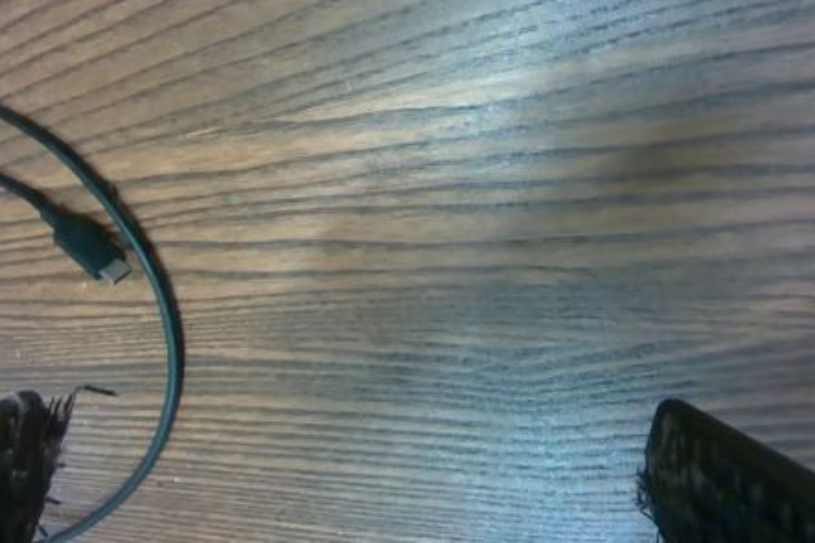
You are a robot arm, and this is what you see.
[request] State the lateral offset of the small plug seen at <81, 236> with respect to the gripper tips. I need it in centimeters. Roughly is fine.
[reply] left 10
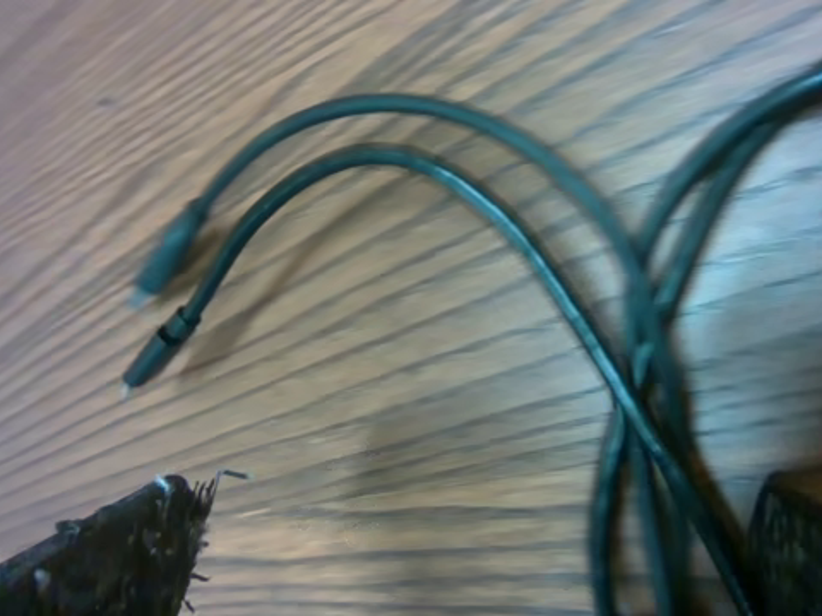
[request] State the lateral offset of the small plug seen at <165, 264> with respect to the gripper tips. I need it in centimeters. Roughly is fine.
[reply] left 9
